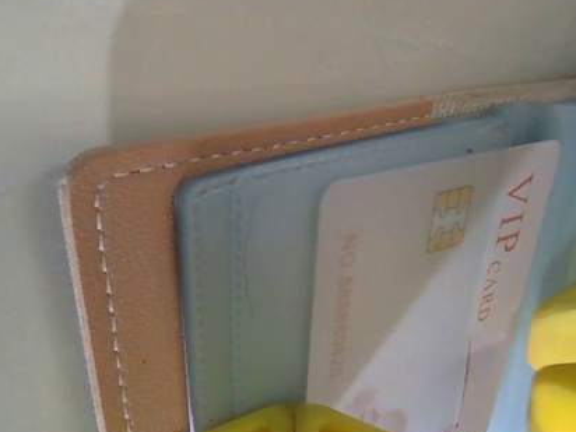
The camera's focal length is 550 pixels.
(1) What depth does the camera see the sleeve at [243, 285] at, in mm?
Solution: 80
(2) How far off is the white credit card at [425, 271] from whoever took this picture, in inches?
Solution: 4.0
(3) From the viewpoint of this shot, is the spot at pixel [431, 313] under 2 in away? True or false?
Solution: False
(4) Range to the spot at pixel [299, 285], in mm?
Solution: 86
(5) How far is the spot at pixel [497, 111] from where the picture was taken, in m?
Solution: 0.102
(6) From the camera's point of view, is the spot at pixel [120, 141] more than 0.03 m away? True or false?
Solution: True
